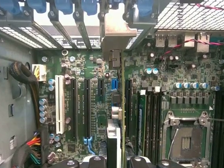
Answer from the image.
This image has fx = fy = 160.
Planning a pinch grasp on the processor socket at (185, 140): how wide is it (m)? 0.08 metres
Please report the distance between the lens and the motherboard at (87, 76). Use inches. 9 inches
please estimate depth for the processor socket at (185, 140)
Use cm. 25 centimetres
